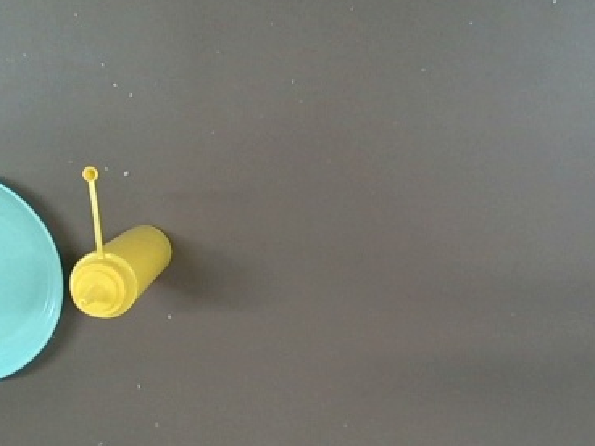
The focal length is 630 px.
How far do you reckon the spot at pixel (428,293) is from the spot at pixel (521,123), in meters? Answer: That's roughly 0.173 m.
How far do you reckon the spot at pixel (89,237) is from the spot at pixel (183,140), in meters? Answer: That's roughly 0.123 m.
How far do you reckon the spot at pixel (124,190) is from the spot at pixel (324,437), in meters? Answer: That's roughly 0.300 m.
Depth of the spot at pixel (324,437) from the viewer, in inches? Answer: Around 23.4 in.
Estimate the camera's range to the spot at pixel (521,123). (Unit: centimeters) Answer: Estimated at 56.0 cm.
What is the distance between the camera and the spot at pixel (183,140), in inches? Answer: About 21.9 in.
